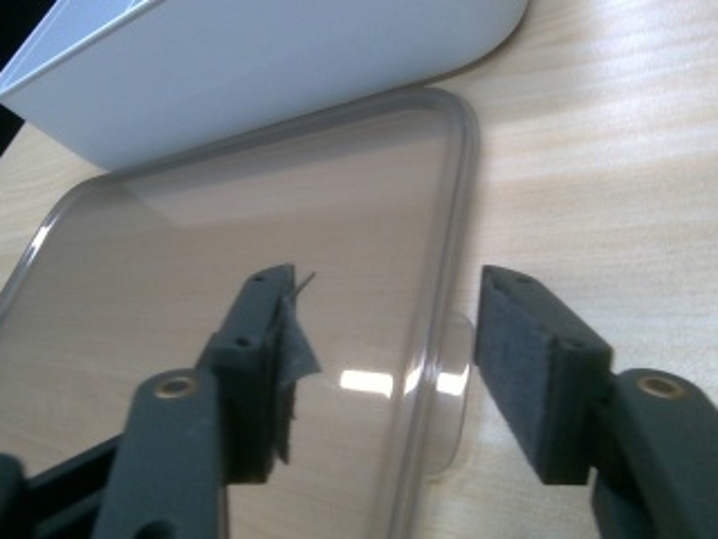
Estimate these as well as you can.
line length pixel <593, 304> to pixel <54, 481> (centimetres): 12
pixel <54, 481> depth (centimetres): 6
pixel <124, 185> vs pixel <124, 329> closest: pixel <124, 329>
